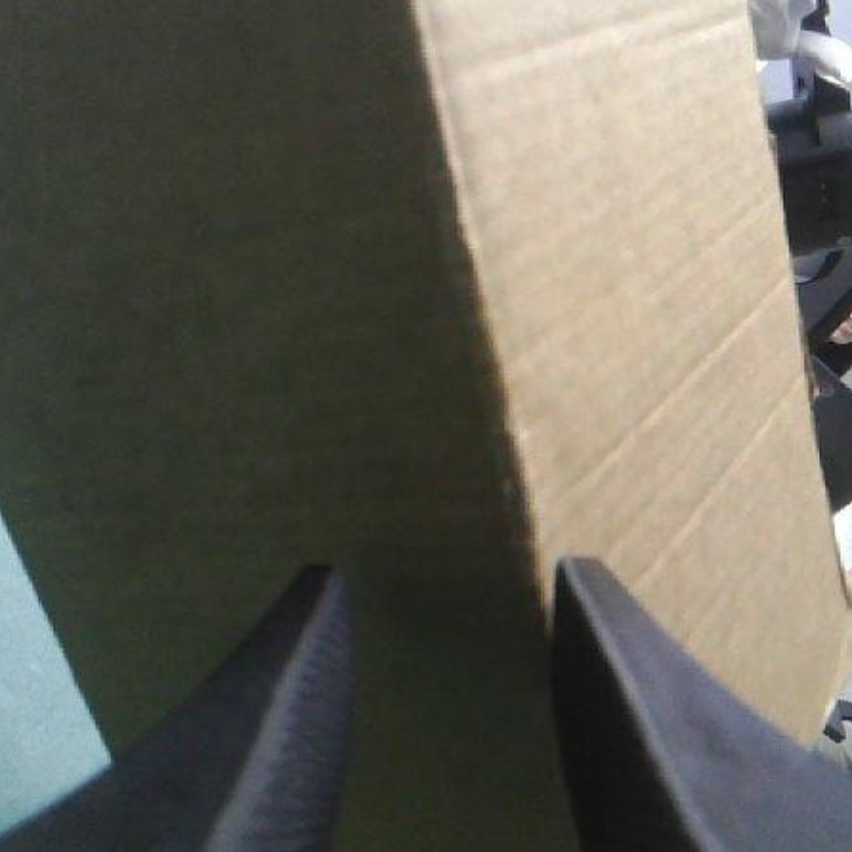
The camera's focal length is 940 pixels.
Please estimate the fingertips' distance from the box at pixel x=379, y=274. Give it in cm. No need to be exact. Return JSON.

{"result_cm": 5}

